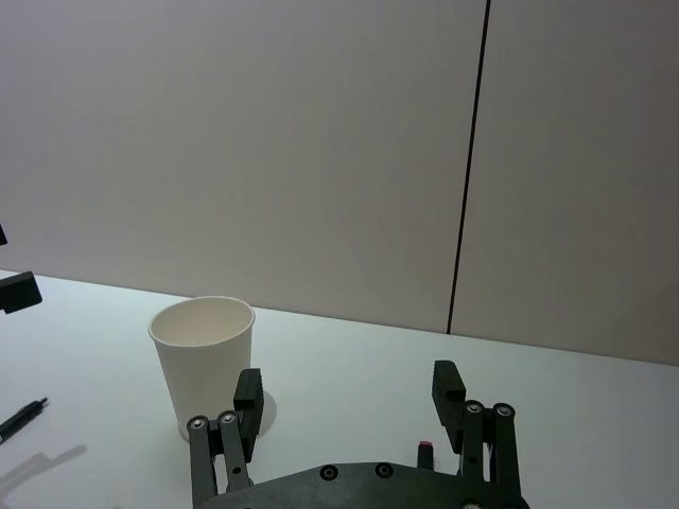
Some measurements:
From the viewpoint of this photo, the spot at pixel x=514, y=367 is 19.2 inches away.
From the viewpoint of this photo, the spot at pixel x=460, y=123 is 18.0 inches away.
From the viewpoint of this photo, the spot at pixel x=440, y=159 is 18.8 inches away.
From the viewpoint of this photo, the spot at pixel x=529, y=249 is 19.0 inches away.
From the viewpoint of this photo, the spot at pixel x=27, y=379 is 18.3 inches away.
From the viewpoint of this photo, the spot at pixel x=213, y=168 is 22.2 inches away.
